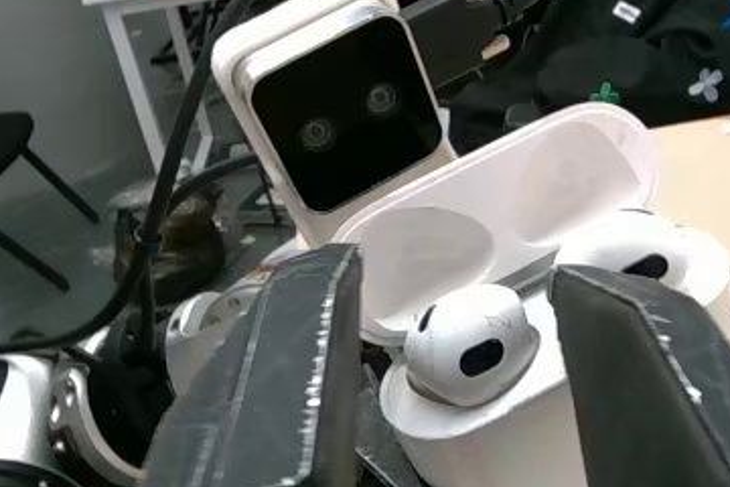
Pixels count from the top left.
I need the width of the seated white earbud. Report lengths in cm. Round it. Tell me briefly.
It measures about 2 cm.
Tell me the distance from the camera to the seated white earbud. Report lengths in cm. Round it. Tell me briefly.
13 cm or so.
